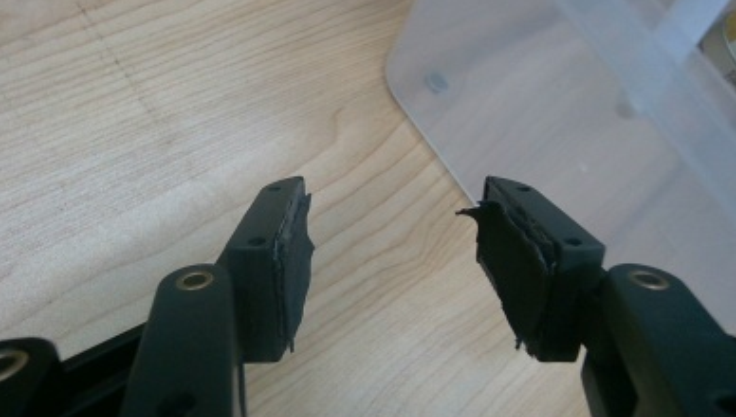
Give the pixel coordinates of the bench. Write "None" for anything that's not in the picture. (105, 131)
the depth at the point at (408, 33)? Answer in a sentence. Its depth is about 17.7cm.
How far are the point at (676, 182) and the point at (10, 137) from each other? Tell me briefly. Roughly 22.0cm.
